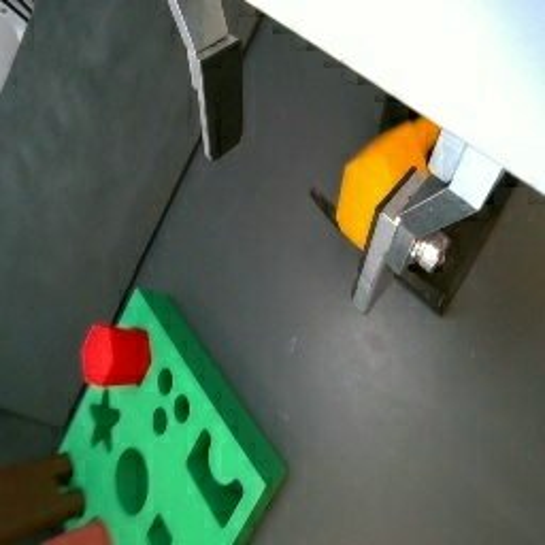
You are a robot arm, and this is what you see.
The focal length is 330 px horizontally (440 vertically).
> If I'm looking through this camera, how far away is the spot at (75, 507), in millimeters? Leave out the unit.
385
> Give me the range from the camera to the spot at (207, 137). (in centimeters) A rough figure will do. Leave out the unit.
16
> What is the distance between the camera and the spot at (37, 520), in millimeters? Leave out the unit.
349
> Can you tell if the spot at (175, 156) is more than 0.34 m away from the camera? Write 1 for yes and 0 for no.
1
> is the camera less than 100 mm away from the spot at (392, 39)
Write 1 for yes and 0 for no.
1
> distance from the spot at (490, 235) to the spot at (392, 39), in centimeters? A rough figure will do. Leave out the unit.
27
